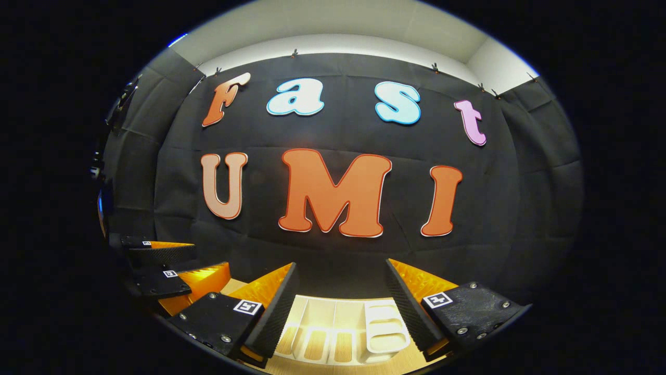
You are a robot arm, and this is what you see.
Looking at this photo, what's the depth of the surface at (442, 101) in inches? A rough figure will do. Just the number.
21
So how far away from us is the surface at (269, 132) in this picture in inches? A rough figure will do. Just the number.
22
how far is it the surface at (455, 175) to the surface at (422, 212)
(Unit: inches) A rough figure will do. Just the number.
8
